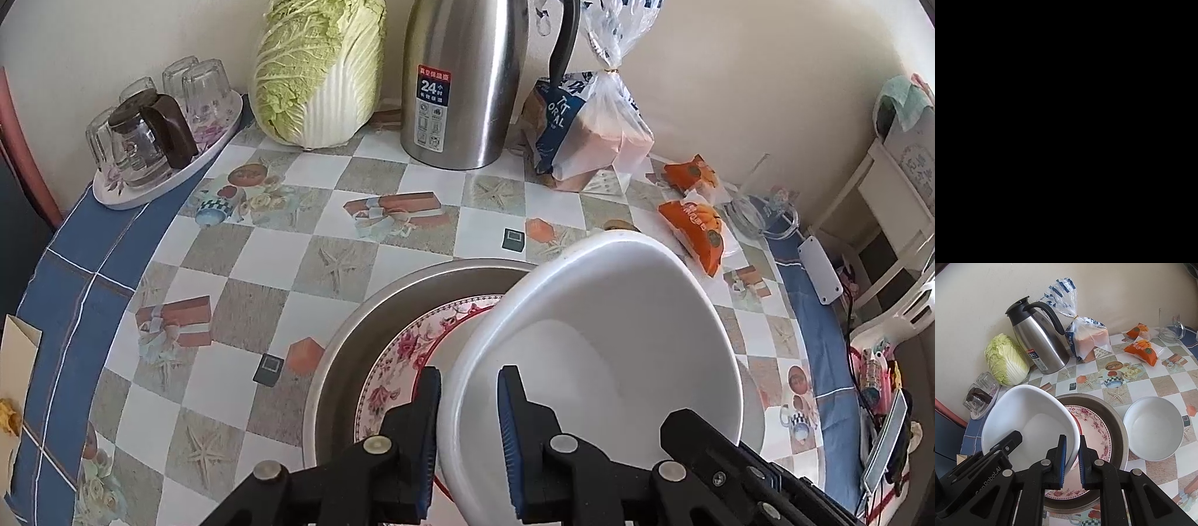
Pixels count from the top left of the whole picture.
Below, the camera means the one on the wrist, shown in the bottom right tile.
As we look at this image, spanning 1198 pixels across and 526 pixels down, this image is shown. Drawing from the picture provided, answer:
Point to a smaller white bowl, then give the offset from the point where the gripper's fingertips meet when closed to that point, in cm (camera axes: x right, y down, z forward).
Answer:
[1154, 431], offset (16.4, 1.8, 6.1)

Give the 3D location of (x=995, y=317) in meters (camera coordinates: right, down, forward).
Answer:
(-0.298, -0.328, 0.384)

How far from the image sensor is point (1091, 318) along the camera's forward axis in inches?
15.93

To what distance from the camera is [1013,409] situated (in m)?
0.138

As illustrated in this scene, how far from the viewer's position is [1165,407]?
0.171 m

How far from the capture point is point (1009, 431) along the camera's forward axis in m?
0.146

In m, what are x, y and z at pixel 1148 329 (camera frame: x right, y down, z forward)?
(0.281, -0.238, 0.324)

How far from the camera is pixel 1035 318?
31.3cm

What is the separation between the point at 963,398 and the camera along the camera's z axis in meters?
0.791

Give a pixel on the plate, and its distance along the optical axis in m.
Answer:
(1093,431), 0.217 m

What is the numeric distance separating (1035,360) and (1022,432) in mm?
297

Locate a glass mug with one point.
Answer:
(1170,327)

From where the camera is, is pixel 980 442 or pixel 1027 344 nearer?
pixel 1027 344

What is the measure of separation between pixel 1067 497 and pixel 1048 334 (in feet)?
1.332

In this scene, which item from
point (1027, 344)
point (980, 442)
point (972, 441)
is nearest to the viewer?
point (1027, 344)

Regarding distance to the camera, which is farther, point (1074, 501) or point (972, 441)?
point (972, 441)

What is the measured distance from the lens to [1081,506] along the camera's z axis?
122mm

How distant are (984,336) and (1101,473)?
25.38 inches

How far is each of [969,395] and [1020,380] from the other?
11.29 inches

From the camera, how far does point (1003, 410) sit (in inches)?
5.11
